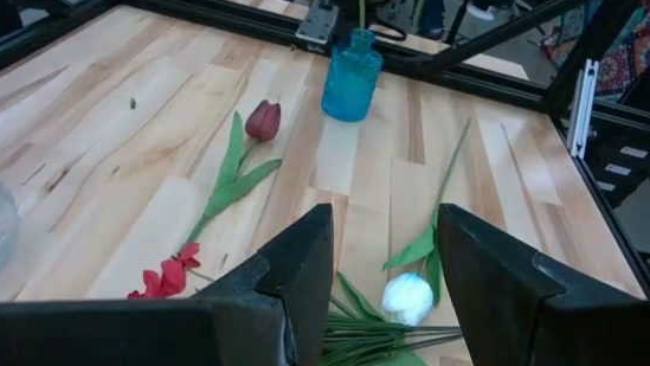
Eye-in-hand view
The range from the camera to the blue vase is 465 millimetres.
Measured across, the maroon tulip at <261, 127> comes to 33 millimetres.
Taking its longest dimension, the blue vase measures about 114 millimetres.
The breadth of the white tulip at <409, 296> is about 40 millimetres.
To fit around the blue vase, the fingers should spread 61 millimetres.
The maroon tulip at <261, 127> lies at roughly 410 millimetres from the camera.
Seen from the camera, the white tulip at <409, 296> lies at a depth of 294 millimetres.
